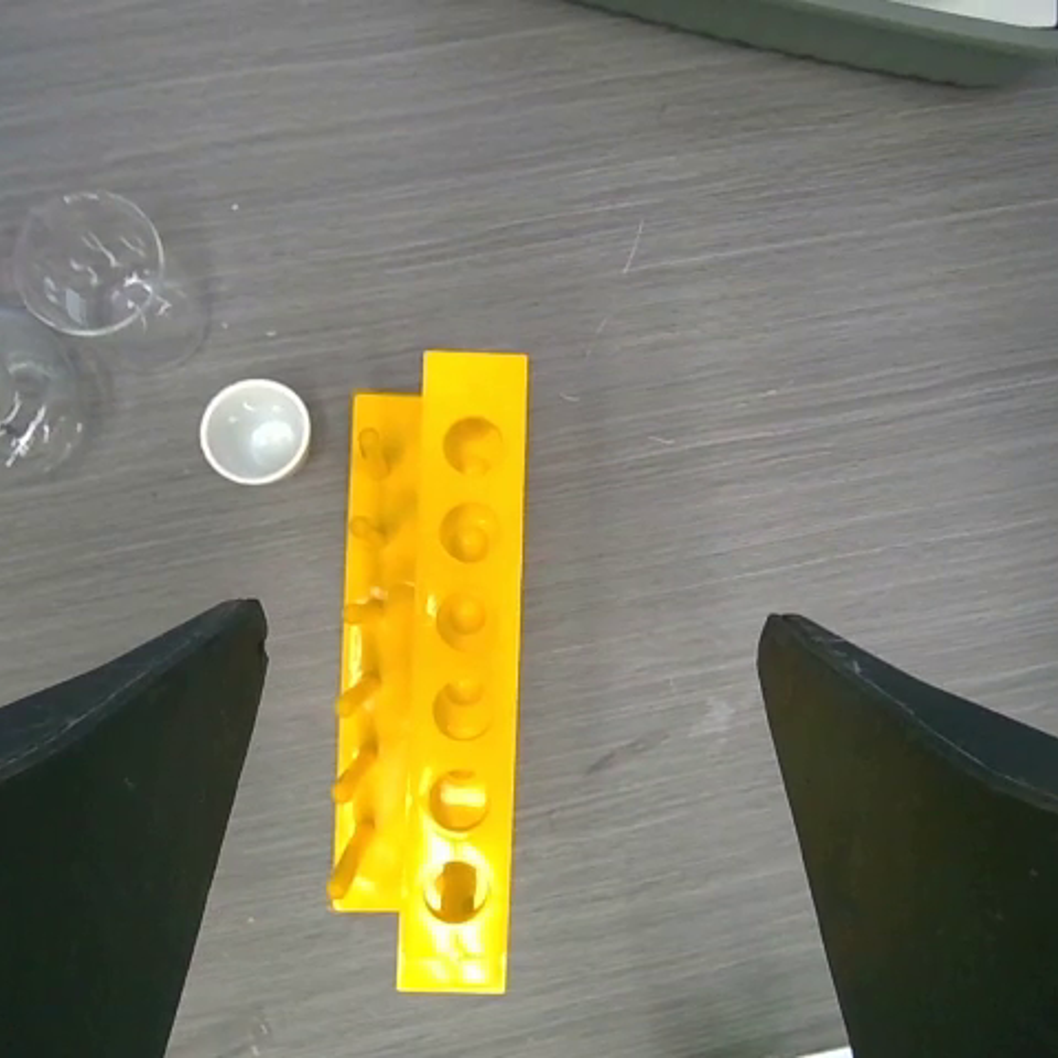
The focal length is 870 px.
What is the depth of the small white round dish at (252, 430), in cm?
36.4
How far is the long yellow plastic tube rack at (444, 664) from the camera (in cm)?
30.7
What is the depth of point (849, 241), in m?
0.425
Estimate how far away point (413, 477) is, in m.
0.386
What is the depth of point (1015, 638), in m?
0.413
